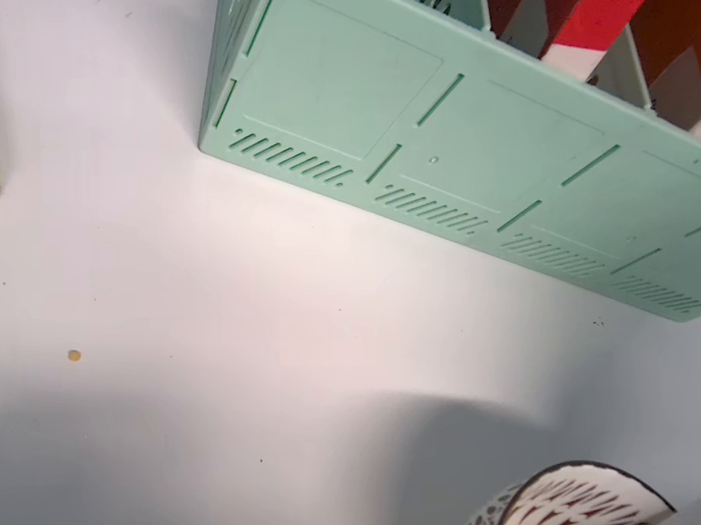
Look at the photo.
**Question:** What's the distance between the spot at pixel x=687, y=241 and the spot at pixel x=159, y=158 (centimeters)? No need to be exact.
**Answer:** 26 cm

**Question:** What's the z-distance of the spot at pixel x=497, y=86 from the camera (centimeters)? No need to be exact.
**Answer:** 23 cm

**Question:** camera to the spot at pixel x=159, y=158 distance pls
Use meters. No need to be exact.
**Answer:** 0.22 m

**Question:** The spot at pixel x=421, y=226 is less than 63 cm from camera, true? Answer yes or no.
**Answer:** Yes

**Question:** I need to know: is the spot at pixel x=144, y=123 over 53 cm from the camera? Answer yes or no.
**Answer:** No

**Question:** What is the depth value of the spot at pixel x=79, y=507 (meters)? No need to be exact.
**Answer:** 0.14 m

